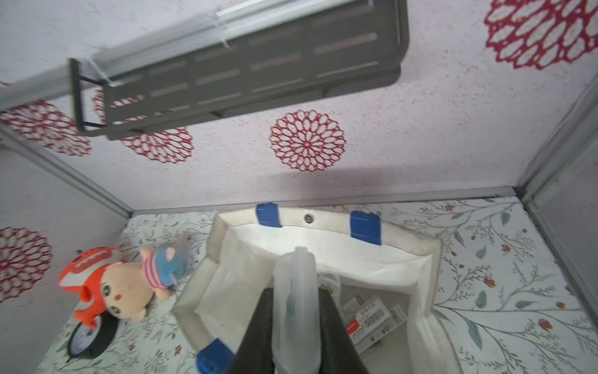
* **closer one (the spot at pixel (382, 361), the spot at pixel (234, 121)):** The spot at pixel (382, 361).
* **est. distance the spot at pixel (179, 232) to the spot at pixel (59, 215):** 357 mm.
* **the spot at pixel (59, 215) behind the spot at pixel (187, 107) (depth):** 340 mm.
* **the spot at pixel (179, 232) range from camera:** 648 mm.
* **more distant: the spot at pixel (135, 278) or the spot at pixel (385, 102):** The spot at pixel (135, 278).
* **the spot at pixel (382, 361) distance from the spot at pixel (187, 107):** 481 mm.
